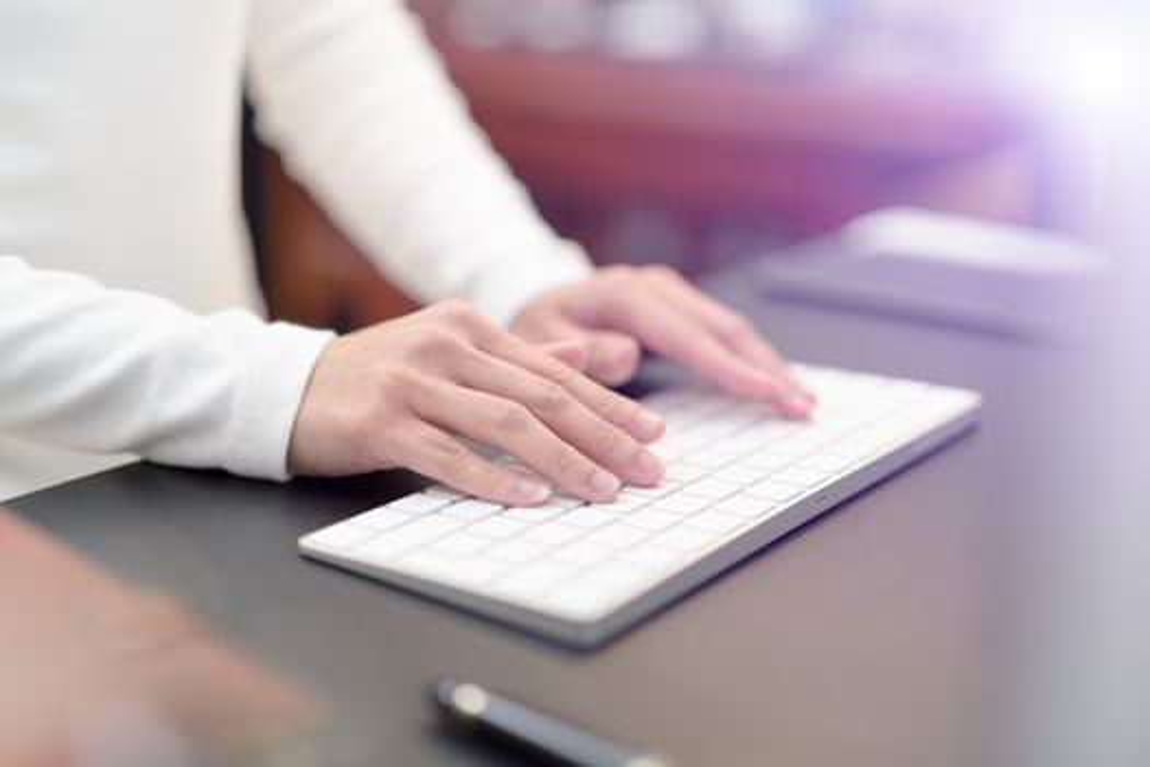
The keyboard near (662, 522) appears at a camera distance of 90.6 centimeters.
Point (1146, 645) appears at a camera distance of 85.9 centimeters.
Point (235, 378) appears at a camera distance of 98.4 centimeters.
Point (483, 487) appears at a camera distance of 92.8 centimeters.
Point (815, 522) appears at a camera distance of 94.3 centimeters.
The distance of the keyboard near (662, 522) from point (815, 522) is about 7.3 centimeters.
